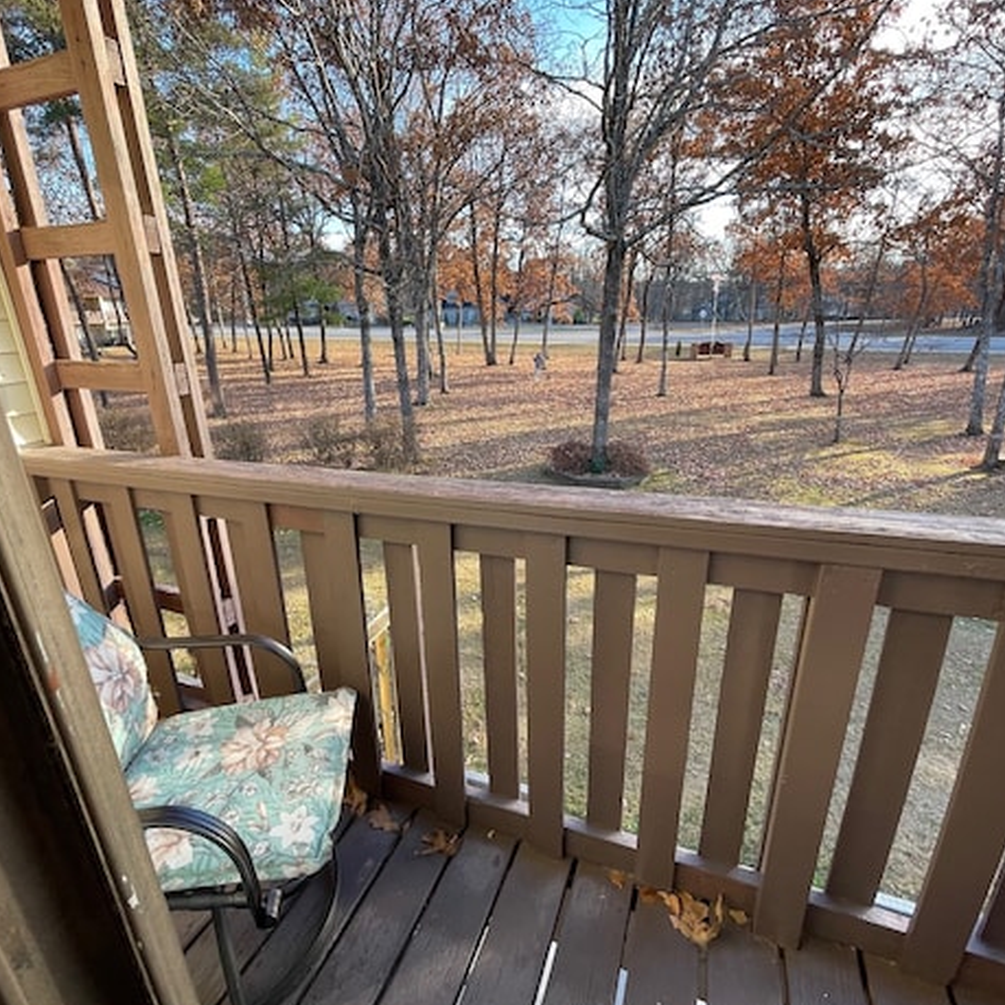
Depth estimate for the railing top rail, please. 4.4 feet
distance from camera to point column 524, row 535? 4.9 feet
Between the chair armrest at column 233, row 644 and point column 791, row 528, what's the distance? 4.1 feet
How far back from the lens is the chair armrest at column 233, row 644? 5.7 feet
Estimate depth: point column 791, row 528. 4.2 feet
